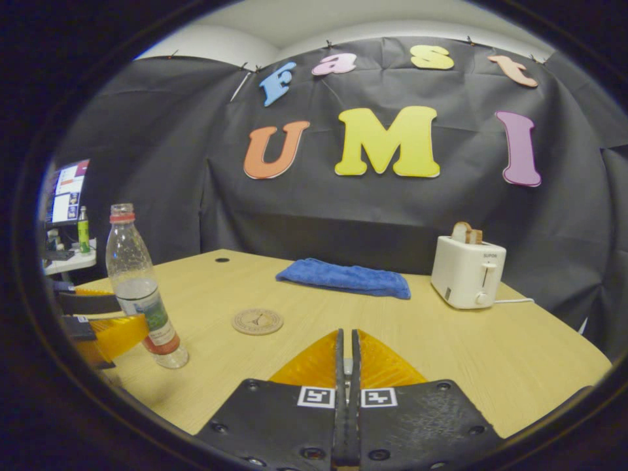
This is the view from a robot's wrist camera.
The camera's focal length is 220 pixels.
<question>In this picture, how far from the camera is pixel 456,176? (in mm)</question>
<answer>That's 491 millimetres.</answer>
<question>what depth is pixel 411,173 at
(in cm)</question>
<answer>Roughly 56.8 centimetres.</answer>
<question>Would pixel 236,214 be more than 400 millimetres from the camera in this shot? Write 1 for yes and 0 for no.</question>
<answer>1</answer>
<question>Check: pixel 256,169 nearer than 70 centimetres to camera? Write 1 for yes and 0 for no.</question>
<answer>0</answer>
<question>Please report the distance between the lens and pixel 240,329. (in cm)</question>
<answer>30.0 centimetres.</answer>
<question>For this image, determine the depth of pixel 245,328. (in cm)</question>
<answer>30.5 centimetres or so.</answer>
